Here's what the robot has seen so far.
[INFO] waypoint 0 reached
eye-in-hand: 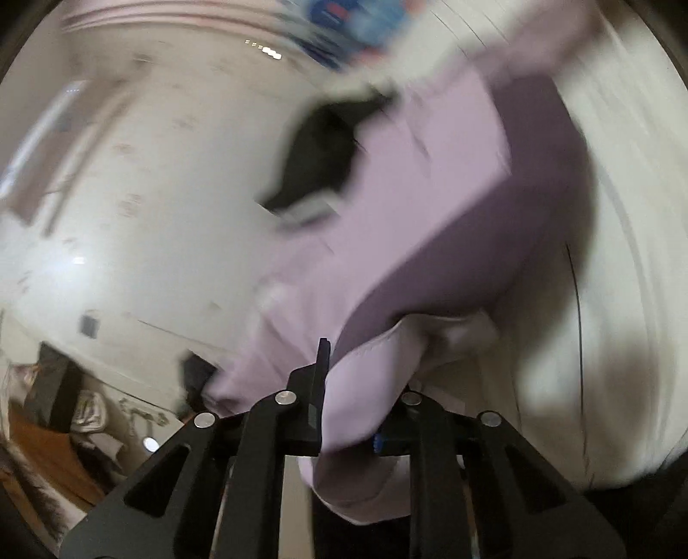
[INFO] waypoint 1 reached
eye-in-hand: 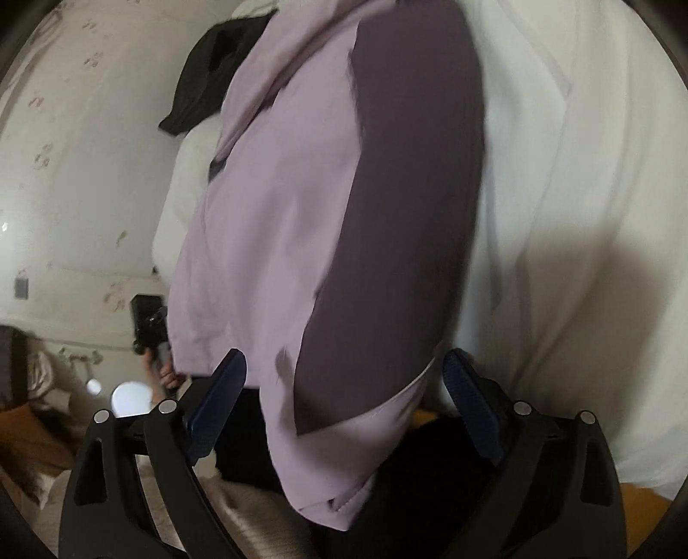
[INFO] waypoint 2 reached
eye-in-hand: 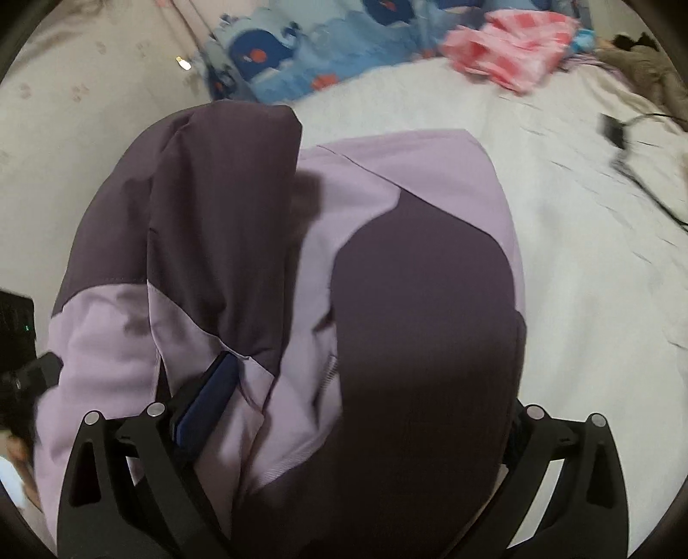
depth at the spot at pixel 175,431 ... 5.9 centimetres.
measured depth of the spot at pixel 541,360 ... 21.2 centimetres.
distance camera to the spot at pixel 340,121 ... 71.5 centimetres.
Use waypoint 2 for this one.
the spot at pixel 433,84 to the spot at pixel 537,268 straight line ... 64.7 centimetres.
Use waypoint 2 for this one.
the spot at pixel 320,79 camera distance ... 81.9 centimetres.
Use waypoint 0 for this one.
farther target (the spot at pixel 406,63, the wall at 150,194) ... The wall at 150,194.
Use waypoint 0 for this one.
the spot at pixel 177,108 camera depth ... 105.2 centimetres.
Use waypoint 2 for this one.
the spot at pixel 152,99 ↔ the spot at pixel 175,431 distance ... 164.3 centimetres.
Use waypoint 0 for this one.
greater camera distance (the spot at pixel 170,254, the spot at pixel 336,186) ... The spot at pixel 170,254.
